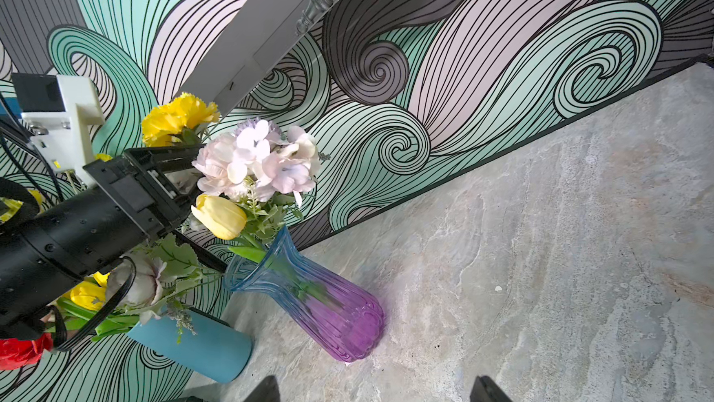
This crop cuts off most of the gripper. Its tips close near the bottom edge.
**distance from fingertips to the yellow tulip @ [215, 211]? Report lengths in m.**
0.212 m.

